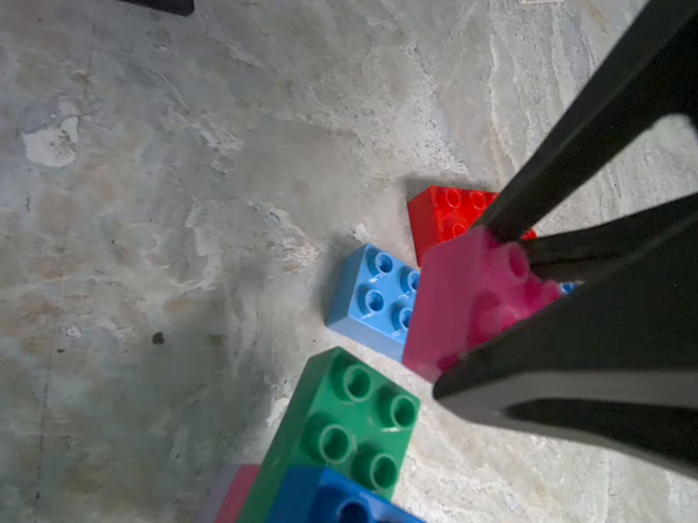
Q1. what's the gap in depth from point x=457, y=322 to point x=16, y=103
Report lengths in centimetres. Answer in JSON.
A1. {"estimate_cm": 6.3}

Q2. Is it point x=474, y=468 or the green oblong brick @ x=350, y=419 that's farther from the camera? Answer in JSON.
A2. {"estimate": "point x=474, y=468"}

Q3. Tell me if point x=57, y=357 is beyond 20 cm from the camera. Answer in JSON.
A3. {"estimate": false}

